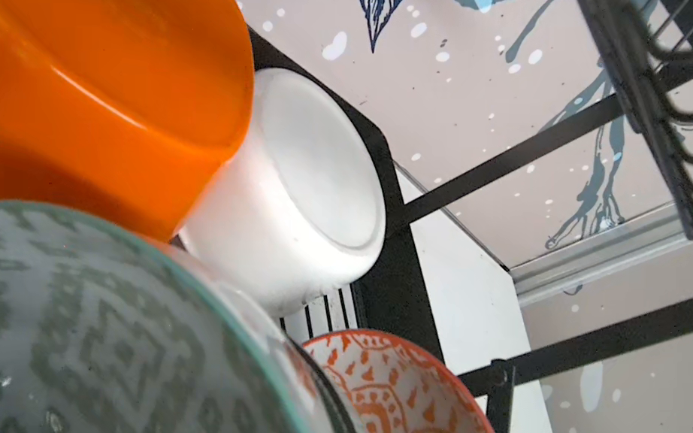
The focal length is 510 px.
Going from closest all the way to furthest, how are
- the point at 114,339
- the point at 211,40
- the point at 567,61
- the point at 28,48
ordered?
the point at 28,48 → the point at 114,339 → the point at 211,40 → the point at 567,61

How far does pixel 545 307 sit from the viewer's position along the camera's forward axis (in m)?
0.728

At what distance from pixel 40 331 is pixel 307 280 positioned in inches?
4.32

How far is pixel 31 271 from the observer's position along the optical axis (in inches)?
4.40

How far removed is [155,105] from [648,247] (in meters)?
0.695

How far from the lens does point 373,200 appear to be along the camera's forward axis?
0.261 meters

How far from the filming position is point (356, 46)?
45.9cm

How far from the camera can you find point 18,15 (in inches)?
4.07

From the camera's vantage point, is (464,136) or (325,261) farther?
(464,136)

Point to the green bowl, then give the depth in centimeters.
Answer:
[25, 426], 13.2 centimeters

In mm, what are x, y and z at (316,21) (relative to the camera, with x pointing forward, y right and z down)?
(436, -26, -158)

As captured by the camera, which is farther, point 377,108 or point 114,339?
point 377,108

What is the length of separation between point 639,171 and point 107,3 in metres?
0.637

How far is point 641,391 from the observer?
2.000ft

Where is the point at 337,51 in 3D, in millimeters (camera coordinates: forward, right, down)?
(460, -8, -141)

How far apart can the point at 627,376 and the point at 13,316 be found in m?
0.674

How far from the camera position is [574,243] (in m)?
0.707

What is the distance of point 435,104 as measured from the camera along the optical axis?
0.517 metres
